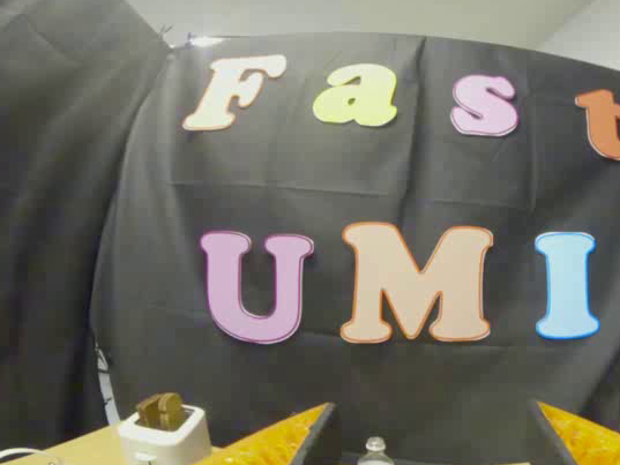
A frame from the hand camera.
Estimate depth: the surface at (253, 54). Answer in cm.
122.2 cm
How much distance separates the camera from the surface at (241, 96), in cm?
115.2 cm
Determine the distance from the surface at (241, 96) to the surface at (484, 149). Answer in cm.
77.9 cm
